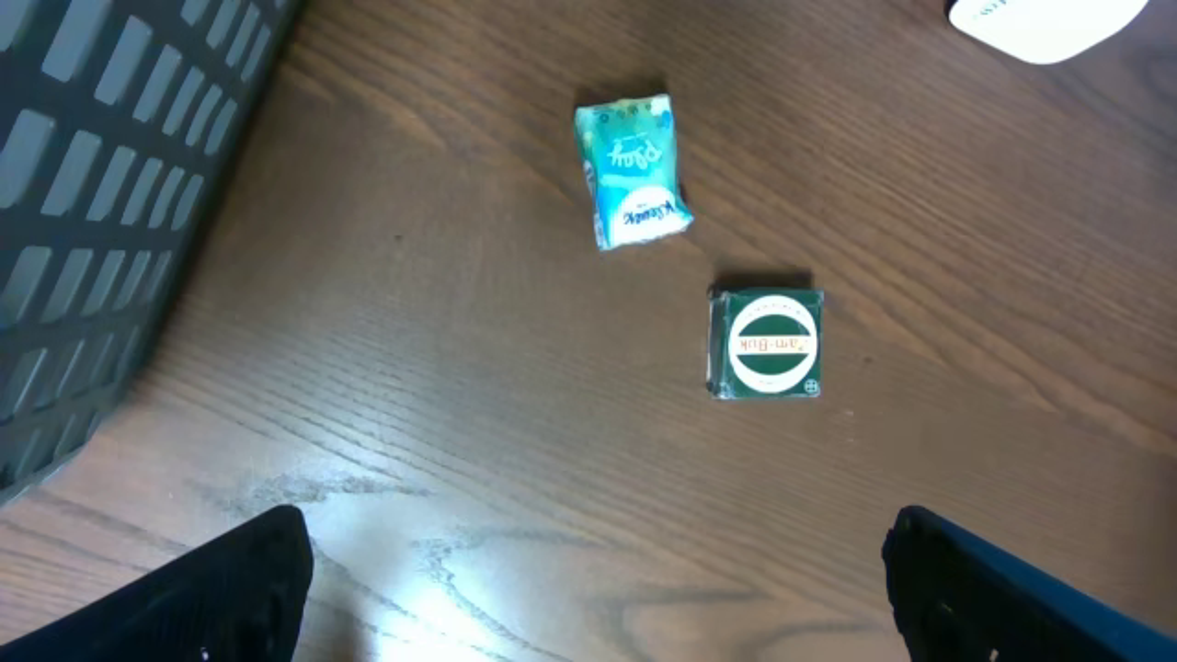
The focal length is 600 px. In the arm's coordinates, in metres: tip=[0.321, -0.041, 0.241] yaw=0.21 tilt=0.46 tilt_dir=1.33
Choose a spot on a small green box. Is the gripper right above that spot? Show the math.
Small green box: at (765, 320)
Going straight down, the gripper lands at: (498, 371)
Offset right in the image: about 0.151 m
Offset up in the image: about 0.030 m
Image right, in the arm's axes = (cos(yaw), sin(yaw)) = (cos(0.21), sin(0.21)) = (0.978, 0.208)
Image up, in the arm's axes = (-sin(yaw), cos(yaw)) = (-0.208, 0.978)
Move = offset right * image right + offset up * image up = 0.151 * (0.978, 0.208) + 0.030 * (-0.208, 0.978) = (0.141, 0.061) m
Target = tip + move = (0.321, -0.041) + (0.141, 0.061) = (0.462, 0.020) m
Length of the move = sqrt(0.141^2 + 0.061^2) = 0.154 m
Lined up (within 0.02 m)? 0.154 >= 0.02, so no
